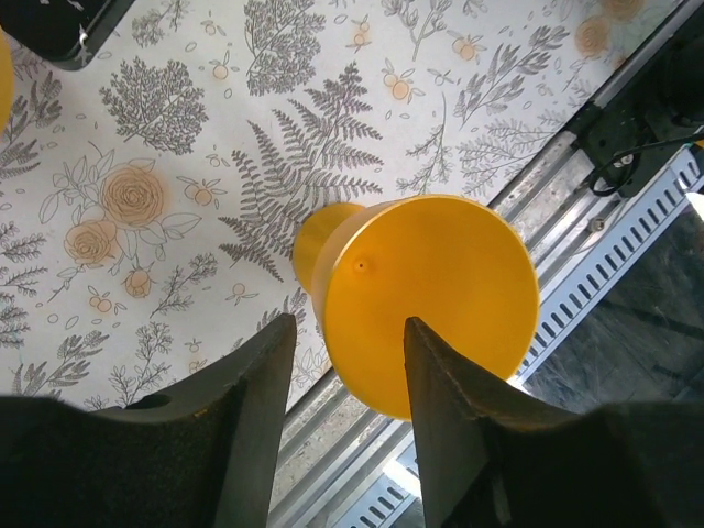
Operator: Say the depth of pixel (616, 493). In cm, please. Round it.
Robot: Maybe 3 centimetres.
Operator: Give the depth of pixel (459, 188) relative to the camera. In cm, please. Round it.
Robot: Its depth is about 32 centimetres.
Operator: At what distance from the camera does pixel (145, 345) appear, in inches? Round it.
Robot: Roughly 12 inches from the viewpoint.
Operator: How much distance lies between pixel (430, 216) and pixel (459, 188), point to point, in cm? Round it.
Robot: Just about 15 centimetres.
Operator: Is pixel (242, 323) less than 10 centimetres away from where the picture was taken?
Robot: no
